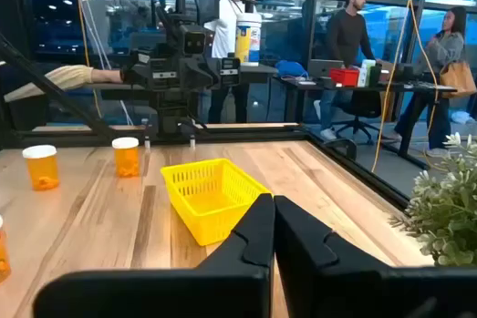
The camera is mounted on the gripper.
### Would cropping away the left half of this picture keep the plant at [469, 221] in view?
yes

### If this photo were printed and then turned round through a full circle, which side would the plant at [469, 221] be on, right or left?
right

